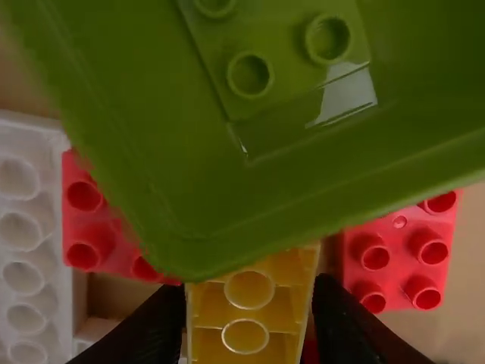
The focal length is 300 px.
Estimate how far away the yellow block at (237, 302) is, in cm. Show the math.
Actual size ≈ 3.0 cm
Edge pixels: (187, 302), (309, 302)
Size in the image = 309 - 187 = 122 px
Distance from the camera = focal length · actual size / size in the image = 300 · 3.0 / 122 = 7.4 cm
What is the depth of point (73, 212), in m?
0.076
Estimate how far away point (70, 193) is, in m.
0.074
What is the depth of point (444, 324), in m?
0.110
